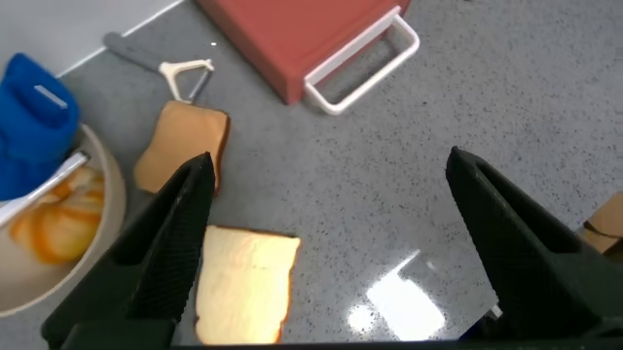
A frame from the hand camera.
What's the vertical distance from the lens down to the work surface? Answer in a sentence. The lens's height over the work surface is 38.2 cm.
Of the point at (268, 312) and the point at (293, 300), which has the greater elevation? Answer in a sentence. The one that's higher is the point at (268, 312).
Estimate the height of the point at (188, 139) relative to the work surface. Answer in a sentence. Measured up from the work surface, the point at (188, 139) is at 2.6 cm.
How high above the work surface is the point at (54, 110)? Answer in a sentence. Measured up from the work surface, the point at (54, 110) is at 12.1 cm.
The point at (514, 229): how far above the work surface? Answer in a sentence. The point at (514, 229) is 30.1 cm above the work surface.
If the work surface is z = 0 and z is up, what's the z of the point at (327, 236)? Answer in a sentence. Relative to the work surface, the height of the point at (327, 236) is 0.0 cm.
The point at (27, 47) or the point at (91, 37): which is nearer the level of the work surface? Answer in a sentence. The one that's lower is the point at (91, 37).
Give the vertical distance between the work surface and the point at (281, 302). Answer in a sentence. Measured up from the work surface, the point at (281, 302) is at 2.0 cm.
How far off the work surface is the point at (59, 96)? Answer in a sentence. Relative to the work surface, the height of the point at (59, 96) is 11.9 cm.
